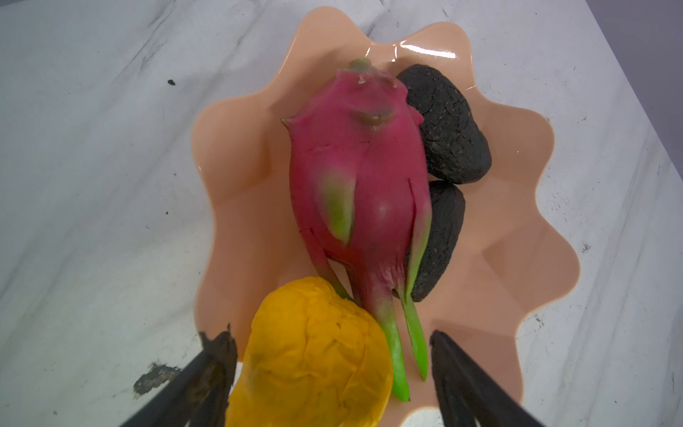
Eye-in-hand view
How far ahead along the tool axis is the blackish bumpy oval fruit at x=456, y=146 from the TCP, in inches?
The blackish bumpy oval fruit at x=456, y=146 is 3.8 inches ahead.
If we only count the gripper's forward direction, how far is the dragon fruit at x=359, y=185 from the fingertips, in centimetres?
Approx. 4.7 centimetres.
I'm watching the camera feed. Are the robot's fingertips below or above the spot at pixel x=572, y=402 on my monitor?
The robot's fingertips appear above the spot at pixel x=572, y=402 in the photo.
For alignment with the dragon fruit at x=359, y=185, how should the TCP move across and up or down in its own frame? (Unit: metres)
The alignment correction needed for the dragon fruit at x=359, y=185 in the gripper frame is 0.010 metres right and 0.045 metres up.
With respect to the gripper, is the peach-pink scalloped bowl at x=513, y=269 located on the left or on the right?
Right.
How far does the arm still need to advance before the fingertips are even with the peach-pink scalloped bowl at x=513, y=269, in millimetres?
About 87 millimetres, forward only.
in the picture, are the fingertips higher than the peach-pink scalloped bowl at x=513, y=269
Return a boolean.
False.
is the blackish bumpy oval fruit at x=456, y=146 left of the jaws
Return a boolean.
False
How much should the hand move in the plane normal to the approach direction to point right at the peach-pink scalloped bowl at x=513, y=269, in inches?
The alignment correction needed for the peach-pink scalloped bowl at x=513, y=269 in gripper coordinates is 5.5 inches right and 1.4 inches down.
